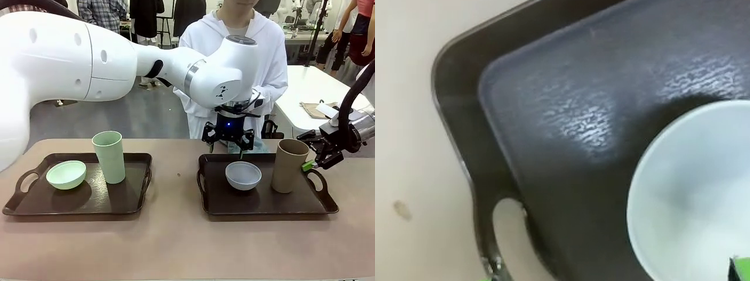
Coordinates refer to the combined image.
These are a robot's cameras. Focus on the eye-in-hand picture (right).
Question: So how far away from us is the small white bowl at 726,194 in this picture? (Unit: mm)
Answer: Roughly 231 millimeters.

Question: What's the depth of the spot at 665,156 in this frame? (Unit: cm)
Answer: Roughly 22.9 centimeters.

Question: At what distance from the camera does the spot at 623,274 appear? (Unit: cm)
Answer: Roughly 26.8 centimeters.

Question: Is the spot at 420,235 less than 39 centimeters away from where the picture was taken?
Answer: Yes.

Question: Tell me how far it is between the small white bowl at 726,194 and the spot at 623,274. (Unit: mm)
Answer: Roughly 89 millimeters.

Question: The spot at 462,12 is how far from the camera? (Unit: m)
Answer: Roughly 0.242 meters.

